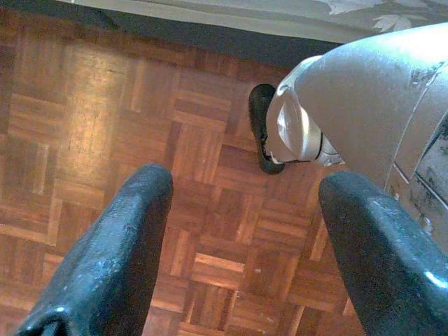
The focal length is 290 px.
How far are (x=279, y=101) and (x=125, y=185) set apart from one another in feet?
0.912

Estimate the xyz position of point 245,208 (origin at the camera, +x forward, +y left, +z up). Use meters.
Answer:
(0.696, -0.049, -0.100)

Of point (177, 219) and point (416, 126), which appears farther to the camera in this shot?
point (177, 219)

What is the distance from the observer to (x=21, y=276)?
2.447 ft

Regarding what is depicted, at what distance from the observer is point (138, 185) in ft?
0.265

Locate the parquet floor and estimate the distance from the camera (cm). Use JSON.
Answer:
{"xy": [105, 105], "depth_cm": 65.8}

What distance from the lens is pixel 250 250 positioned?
71.6 cm

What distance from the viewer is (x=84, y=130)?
671mm

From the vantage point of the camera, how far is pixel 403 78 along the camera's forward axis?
0.120 m

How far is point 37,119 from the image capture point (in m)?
0.670

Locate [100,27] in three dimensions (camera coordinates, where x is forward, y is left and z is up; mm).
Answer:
(605, 268, 301)

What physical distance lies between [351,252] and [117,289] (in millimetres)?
63

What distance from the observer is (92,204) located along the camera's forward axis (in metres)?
0.703

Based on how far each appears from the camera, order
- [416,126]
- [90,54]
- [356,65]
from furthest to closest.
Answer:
1. [90,54]
2. [356,65]
3. [416,126]

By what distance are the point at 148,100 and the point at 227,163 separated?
232mm

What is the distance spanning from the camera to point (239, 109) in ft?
2.141

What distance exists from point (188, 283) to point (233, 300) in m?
0.127

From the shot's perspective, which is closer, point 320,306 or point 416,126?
point 416,126
